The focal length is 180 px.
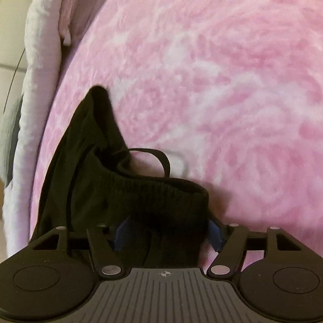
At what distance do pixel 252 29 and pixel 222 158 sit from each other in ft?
0.425

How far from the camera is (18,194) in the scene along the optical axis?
1.967 feet

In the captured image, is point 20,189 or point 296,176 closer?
point 296,176

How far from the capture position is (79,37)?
0.456 meters

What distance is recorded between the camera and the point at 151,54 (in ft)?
0.696

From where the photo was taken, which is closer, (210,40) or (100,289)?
(100,289)

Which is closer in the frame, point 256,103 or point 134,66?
point 256,103

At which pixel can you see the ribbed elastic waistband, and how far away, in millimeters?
(156,188), 134 millimeters

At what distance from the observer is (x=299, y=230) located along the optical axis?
3.58 inches

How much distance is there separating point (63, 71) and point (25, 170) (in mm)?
401

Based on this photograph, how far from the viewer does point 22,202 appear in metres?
0.621

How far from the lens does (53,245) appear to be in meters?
0.072

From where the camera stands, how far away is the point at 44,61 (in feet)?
1.422

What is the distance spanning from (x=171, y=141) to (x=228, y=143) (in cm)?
5.7

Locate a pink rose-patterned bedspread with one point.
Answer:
(253, 112)

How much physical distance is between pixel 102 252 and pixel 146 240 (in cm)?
8.7

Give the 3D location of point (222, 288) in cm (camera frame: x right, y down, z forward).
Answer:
(1.9, 3.9, 4.5)

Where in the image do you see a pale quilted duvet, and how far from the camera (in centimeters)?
[34,104], 51.0 centimeters

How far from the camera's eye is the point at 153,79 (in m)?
0.203

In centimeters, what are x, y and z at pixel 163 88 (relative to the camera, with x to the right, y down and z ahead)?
(0.2, -7.9, 18.9)
